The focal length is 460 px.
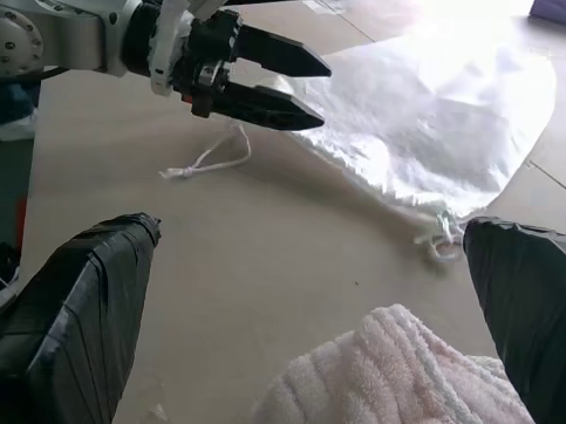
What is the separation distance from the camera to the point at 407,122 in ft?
1.29

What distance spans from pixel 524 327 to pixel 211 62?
0.26m

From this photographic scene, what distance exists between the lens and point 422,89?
0.41 metres

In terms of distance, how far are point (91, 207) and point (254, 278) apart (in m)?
0.13

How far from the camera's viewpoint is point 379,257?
291 mm

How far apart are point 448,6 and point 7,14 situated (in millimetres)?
613

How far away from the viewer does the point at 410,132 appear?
38.7 cm

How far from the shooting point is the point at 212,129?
0.39 meters

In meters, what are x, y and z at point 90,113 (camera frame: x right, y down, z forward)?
(-0.179, -0.092, 0.413)

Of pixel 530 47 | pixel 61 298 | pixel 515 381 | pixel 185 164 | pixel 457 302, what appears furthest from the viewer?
pixel 530 47

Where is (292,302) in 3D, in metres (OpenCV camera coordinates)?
(0.005, 0.052, 0.264)

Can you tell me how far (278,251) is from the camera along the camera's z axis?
0.963 feet

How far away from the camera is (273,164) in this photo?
14.09 inches

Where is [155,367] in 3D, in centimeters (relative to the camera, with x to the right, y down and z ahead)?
(-6.5, 7.9, 23.1)

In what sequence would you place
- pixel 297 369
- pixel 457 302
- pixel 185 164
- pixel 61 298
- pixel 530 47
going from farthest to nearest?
pixel 530 47 > pixel 185 164 > pixel 457 302 > pixel 297 369 > pixel 61 298

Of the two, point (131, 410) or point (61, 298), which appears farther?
point (131, 410)

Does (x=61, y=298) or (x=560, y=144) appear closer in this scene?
(x=61, y=298)

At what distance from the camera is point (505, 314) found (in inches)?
3.44

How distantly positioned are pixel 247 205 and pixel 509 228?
24.5cm

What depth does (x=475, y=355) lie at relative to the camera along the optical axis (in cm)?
23.9

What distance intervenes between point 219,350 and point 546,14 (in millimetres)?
663

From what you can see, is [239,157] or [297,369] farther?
[239,157]

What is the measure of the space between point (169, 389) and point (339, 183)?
0.19 meters
